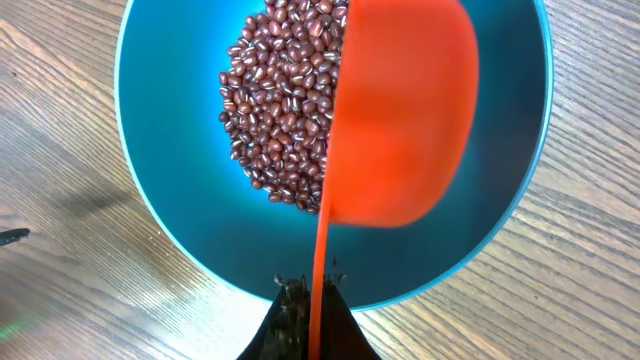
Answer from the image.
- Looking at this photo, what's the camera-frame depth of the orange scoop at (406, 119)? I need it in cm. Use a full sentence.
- The estimated depth of the orange scoop at (406, 119) from the camera is 14.1 centimetres.
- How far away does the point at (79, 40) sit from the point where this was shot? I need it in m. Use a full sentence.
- The estimated depth of the point at (79, 40) from the camera is 0.261 metres.
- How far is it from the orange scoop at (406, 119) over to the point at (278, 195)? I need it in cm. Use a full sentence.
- The Euclidean distance from the orange scoop at (406, 119) to the point at (278, 195) measures 8.6 centimetres.
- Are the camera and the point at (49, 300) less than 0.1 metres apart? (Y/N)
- N.
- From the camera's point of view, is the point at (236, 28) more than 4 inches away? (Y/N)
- Y.
